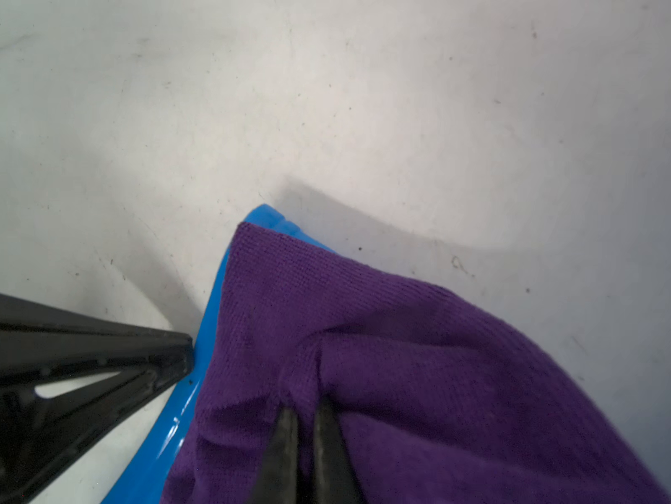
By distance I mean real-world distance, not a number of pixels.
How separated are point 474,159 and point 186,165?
12.6cm

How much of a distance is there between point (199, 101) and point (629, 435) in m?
0.211

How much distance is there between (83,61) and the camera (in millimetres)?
134

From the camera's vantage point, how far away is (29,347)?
0.076 metres

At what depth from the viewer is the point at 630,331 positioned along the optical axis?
11.2 cm

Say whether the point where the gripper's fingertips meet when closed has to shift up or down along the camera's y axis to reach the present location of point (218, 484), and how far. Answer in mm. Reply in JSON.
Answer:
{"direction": "down", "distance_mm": 18}

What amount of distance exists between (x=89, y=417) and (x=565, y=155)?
0.668 feet

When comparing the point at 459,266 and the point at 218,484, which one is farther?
the point at 459,266

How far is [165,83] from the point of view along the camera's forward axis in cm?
13.0

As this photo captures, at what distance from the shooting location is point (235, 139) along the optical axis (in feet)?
0.413

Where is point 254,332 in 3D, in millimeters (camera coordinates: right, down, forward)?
(-29, 26, 96)

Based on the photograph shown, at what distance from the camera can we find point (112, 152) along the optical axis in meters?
0.130

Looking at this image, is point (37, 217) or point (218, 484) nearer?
point (218, 484)

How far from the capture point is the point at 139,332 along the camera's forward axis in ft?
0.342

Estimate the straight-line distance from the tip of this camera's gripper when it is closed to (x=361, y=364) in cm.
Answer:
2.7

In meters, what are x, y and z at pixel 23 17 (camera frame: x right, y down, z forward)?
(-0.174, -0.122, 0.139)

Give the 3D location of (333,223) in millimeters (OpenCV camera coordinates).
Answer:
(-2, -11, 120)

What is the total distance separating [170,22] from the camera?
0.430ft

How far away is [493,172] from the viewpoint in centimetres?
11.8

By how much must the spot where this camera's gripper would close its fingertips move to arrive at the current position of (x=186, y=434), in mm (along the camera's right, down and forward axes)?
(-49, 16, 11)

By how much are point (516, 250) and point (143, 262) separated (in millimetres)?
161

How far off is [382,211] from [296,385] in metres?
0.071

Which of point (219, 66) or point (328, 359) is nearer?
point (328, 359)

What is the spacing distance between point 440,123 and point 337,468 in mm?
118

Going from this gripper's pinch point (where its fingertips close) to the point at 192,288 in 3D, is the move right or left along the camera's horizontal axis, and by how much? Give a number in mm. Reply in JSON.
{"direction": "left", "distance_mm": 57}
